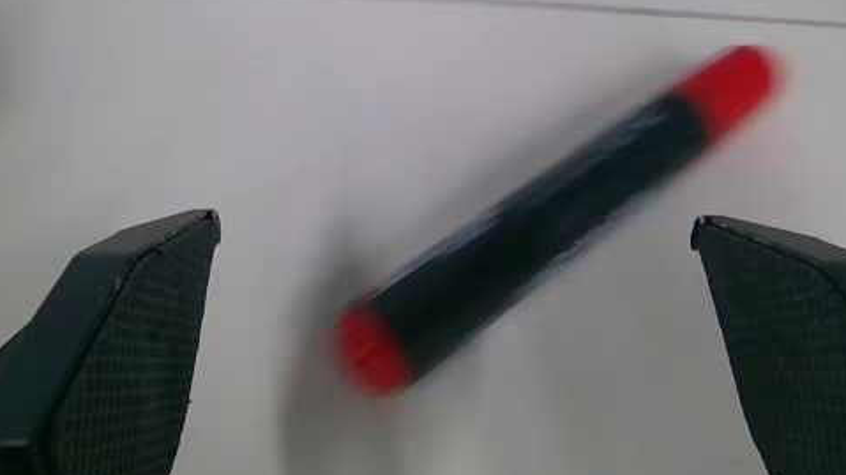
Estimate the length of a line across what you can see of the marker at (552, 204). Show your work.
Physical size ~ 1.8 cm
Opposite edges: (533, 179), (584, 246)
Apparent size = sqrt((584 - 533)**2 + (246 - 179)**2) = 84 px
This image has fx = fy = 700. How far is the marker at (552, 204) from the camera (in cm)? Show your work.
Depth = focal length * physical size / apparent size = 700 * 1.8 / 84 = 15.0 cm
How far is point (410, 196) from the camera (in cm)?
15.5
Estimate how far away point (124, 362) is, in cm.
6.8
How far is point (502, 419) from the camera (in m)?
0.127
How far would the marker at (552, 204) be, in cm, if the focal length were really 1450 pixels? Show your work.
Depth = focal length * physical size / apparent size = 1450 * 1.8 / 84 = 31.1 cm
